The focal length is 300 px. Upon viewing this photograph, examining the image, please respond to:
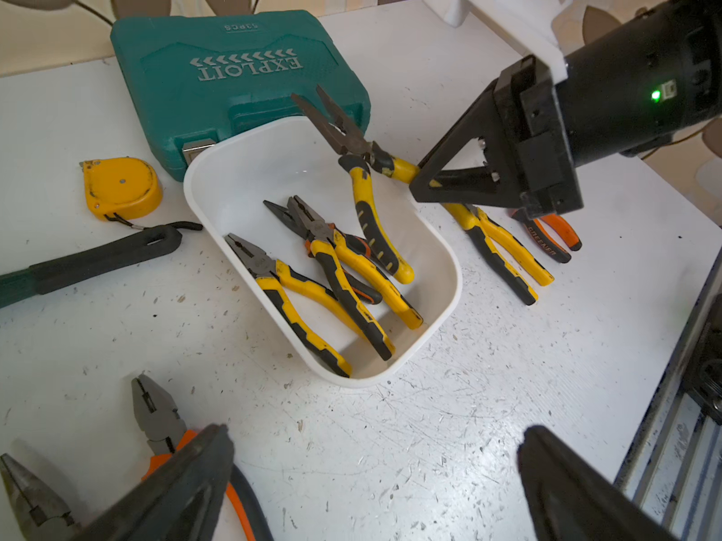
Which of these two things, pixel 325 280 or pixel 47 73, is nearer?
pixel 325 280

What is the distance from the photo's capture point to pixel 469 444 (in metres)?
0.27

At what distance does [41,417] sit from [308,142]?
1.005 feet

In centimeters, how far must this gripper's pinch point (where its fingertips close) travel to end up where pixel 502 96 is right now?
16.4

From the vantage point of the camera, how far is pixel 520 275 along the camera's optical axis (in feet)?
1.12

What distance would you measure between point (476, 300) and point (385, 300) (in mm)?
114

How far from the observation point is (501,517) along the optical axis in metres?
0.25

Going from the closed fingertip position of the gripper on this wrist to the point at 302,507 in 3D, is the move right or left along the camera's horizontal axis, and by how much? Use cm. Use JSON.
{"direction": "left", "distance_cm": 5.0}

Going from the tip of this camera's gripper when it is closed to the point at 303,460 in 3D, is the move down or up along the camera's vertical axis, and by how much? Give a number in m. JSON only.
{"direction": "down", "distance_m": 0.093}

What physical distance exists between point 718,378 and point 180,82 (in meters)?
0.68

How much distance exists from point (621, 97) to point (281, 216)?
0.931ft

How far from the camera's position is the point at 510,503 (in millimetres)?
258

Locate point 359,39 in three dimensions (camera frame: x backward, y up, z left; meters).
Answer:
(-0.514, 0.370, 0.000)

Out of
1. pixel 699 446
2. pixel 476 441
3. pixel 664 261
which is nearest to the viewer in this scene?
pixel 476 441

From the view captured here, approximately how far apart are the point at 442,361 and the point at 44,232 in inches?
15.13

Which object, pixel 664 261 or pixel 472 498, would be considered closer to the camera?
pixel 472 498

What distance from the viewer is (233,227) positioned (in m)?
0.32

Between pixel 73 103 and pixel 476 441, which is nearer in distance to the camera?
pixel 476 441

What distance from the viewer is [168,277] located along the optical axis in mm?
289

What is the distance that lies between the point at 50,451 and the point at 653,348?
0.59m

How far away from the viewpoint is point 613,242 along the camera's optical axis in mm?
418

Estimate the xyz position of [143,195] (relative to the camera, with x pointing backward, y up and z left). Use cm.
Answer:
(-29.8, 6.6, 20.5)

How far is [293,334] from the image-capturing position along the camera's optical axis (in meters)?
0.22

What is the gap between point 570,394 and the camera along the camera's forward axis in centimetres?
30.9

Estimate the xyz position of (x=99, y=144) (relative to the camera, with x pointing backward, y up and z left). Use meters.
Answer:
(-0.335, 0.126, 0.276)

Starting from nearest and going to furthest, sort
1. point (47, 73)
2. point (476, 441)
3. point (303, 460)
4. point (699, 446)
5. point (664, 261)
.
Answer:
point (303, 460), point (476, 441), point (699, 446), point (47, 73), point (664, 261)

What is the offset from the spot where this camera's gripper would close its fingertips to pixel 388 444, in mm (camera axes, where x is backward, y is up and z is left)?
(-166, -91, -19)
